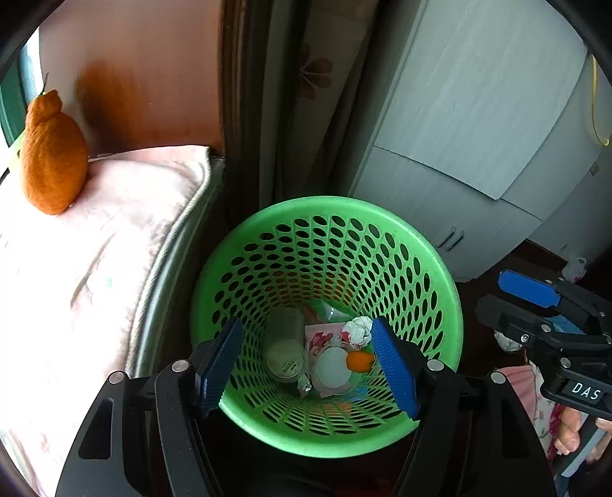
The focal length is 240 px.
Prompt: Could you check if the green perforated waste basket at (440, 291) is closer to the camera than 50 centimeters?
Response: Yes

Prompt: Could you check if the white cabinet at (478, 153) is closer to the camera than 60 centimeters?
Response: Yes

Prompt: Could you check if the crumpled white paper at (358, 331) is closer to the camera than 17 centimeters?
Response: No

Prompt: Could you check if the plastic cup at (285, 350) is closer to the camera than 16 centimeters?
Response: No

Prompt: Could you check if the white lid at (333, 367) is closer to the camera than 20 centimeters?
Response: No

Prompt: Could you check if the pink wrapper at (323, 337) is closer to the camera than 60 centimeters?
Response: Yes

